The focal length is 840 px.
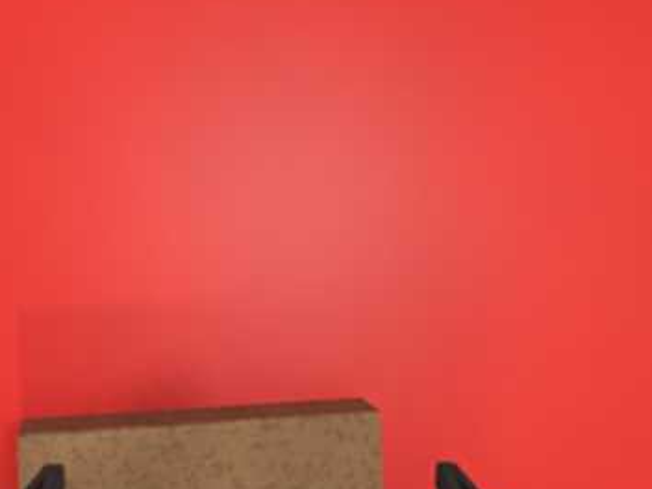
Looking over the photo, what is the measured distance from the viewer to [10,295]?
0.294 meters

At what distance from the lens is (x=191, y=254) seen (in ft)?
1.015

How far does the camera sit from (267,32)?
0.314 meters

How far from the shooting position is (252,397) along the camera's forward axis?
316 mm

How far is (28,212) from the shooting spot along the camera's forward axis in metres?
0.294

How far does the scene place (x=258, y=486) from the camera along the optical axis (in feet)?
0.958

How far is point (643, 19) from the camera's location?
1.152 ft

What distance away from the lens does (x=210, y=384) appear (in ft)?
1.024

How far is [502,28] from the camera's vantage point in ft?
1.106

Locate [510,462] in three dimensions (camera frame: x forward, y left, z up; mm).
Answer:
(341, -71, -84)

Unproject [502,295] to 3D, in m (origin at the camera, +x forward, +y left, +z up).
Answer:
(0.339, -0.068, -0.020)

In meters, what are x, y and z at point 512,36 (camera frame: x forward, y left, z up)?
(0.338, -0.072, 0.082)
